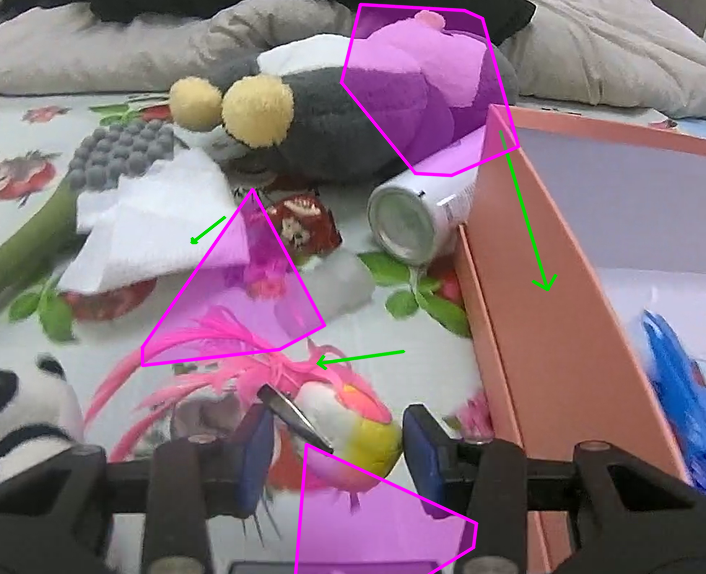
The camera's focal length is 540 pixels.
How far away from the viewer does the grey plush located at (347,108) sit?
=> 34.6 cm
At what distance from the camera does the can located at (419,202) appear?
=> 33.8 cm
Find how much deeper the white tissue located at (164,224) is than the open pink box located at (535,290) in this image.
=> 8.5 cm
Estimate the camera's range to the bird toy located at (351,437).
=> 14.3 cm
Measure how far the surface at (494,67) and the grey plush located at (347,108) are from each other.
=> 18.6 cm
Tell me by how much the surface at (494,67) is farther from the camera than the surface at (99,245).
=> 15.2 cm
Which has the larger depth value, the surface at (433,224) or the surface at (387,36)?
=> The surface at (387,36)
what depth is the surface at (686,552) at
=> 5.9 cm
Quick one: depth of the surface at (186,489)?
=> 8.4 cm
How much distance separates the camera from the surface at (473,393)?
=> 29.0 cm
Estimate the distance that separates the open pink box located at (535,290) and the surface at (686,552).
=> 17.6 cm
